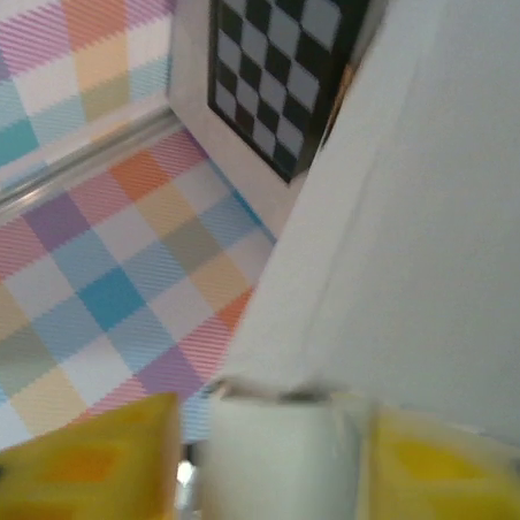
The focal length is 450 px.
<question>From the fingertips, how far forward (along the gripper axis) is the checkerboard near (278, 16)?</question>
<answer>The checkerboard near (278, 16): 17.0 inches.</answer>
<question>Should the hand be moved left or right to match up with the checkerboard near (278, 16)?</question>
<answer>Should be right.</answer>
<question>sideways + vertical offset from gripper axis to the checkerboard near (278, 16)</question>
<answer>It's 1.1 inches right and 3.1 inches up in the gripper's frame.</answer>
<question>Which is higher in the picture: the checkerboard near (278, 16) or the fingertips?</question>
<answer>The checkerboard near (278, 16) is higher in the picture.</answer>
